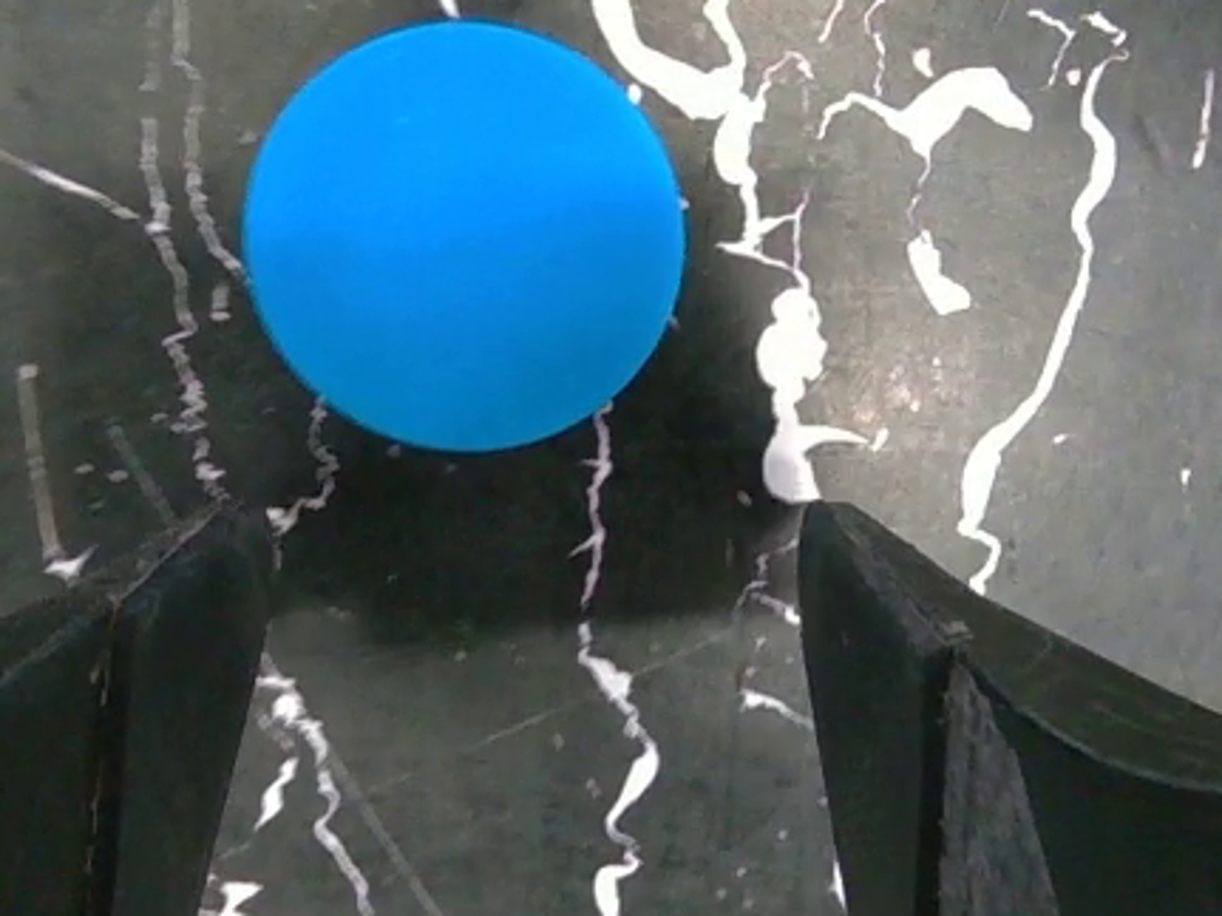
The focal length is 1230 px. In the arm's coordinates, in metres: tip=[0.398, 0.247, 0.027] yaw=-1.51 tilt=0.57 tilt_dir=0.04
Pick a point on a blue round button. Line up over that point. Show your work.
Blue round button: at (469, 242)
Where the gripper would land: (528, 499)
Offset right in the image ≈ -0.007 m
Offset up in the image ≈ 0.035 m
Image right, in the arm's axes = (cos(yaw), sin(yaw)) = (cos(-1.51), sin(-1.51)) = (0.061, -0.998)
Image up, in the arm's axes = (-sin(yaw), cos(yaw)) = (0.998, 0.061)
Move = offset right × image right + offset up × image up = -0.007 × (0.061, -0.998) + 0.035 × (0.998, 0.061) = (0.035, 0.009) m
Goal = tip + move = (0.398, 0.247) + (0.035, 0.009) = (0.433, 0.256) m
Distance to move = √(0.035² + 0.009²) = 0.036 m
Lined up before the move (within 0.02 m)? 0.036 ≥ 0.02, so no
